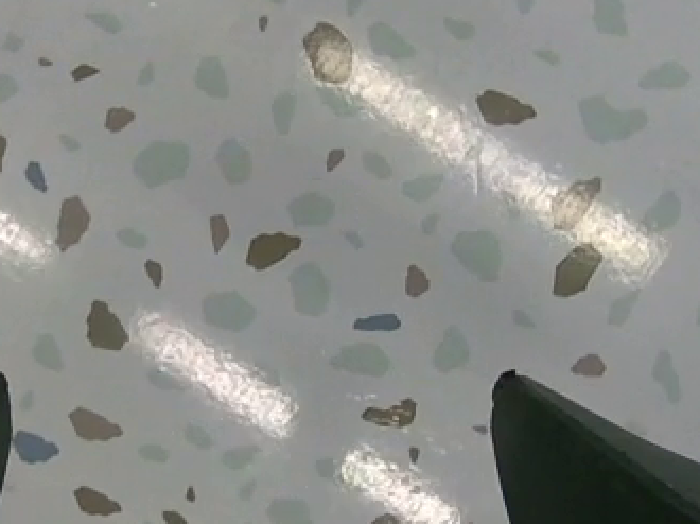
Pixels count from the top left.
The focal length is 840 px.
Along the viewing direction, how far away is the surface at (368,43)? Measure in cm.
29.0 cm.

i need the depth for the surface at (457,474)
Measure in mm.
306 mm.

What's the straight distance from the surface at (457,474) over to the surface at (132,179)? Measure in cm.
15.9 cm.

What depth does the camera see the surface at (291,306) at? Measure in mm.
301 mm.

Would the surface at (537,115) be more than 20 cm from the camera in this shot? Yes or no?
Yes.

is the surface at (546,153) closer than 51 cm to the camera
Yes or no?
Yes.

